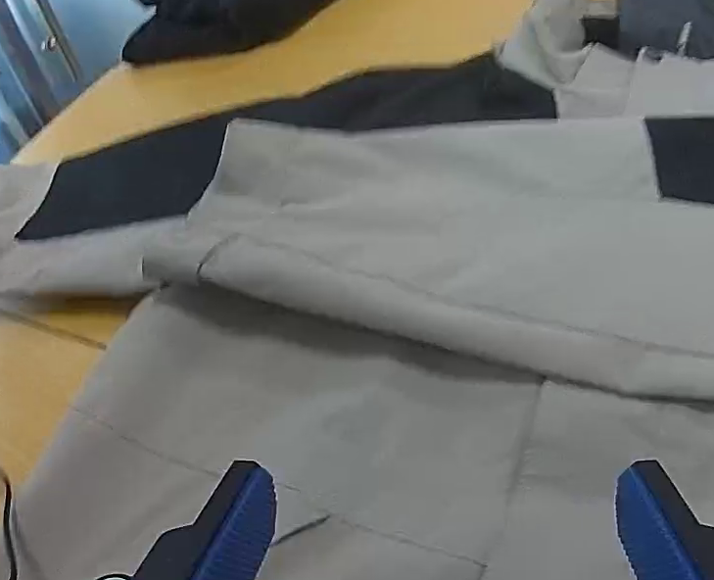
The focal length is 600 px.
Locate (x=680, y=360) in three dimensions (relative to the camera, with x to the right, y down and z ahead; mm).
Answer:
(138, 30, 231)

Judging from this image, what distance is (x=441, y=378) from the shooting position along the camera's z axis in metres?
0.263

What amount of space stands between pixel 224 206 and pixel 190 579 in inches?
13.04

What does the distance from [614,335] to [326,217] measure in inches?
7.23

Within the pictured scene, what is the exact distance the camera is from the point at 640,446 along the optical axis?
0.692 ft

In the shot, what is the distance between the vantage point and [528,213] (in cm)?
32.0

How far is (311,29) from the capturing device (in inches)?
25.81

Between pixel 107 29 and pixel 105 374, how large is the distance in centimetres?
217.3

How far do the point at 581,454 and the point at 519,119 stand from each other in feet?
0.812

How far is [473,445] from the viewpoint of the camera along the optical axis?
23.6 cm

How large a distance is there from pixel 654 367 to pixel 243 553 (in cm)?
20.0

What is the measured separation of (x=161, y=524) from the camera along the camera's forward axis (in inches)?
9.81

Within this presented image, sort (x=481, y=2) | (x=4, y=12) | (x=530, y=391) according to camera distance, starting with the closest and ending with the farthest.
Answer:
(x=530, y=391), (x=481, y=2), (x=4, y=12)

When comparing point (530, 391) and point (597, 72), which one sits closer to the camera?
point (530, 391)

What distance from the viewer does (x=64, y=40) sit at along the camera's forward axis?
70.42 inches

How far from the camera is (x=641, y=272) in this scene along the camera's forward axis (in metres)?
0.271

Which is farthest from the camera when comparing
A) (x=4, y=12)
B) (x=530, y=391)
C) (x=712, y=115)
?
(x=4, y=12)

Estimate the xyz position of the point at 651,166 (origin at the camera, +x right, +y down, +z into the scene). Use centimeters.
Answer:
(17.2, -7.5, 32.0)

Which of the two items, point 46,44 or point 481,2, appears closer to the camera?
point 481,2

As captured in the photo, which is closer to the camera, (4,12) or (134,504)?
(134,504)

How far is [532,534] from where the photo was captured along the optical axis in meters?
0.201

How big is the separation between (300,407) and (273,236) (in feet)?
0.404

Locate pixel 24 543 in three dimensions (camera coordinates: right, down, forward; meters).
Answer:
(-0.178, 0.127, 0.259)
